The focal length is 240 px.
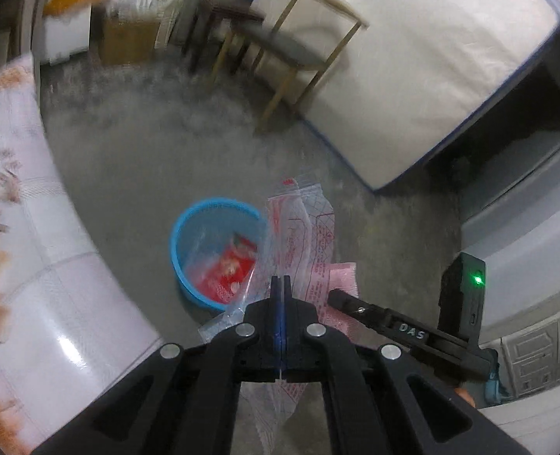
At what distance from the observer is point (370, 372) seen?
64mm

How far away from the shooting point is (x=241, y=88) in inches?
46.73

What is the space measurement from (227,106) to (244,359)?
1.199 m

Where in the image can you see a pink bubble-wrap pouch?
(345, 276)

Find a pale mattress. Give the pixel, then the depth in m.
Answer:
(415, 74), 0.840 m

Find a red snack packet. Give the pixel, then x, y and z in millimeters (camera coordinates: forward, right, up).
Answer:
(228,269), at (599, -133, -109)

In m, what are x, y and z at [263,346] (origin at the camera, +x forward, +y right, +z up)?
(0.075, -0.006, -0.041)

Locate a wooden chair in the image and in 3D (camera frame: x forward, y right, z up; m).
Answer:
(300,51), at (0.821, 0.086, 0.756)

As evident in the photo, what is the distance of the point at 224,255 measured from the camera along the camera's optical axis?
61.6 cm

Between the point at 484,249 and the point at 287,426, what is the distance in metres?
1.957

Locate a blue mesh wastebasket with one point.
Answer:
[186, 225]

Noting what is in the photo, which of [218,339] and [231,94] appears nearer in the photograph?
[218,339]

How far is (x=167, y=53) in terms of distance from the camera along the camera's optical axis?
3.467ft

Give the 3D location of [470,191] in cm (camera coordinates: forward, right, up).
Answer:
(227.3, 238.6, 44.7)

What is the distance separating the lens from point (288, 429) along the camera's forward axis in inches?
20.69

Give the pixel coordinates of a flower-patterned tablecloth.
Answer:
(27, 249)

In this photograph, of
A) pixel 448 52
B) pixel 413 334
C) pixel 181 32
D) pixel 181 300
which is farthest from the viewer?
pixel 181 32

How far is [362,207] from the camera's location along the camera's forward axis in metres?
1.175

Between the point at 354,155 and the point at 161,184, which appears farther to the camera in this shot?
the point at 354,155

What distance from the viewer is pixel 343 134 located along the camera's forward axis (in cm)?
121.2

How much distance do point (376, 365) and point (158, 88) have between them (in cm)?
125.1

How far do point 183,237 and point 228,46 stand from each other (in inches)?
33.83

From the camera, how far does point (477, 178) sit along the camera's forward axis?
90.18 inches
